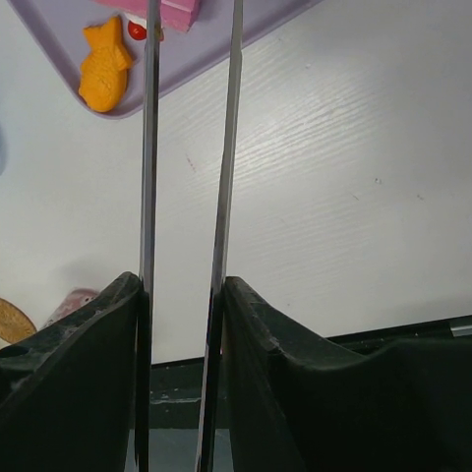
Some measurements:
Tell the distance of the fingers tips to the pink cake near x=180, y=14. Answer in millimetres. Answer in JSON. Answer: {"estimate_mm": 156}
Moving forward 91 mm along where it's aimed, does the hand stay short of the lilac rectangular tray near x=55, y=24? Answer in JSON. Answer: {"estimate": true}
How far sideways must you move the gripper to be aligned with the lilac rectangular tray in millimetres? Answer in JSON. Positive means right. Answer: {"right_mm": -91}
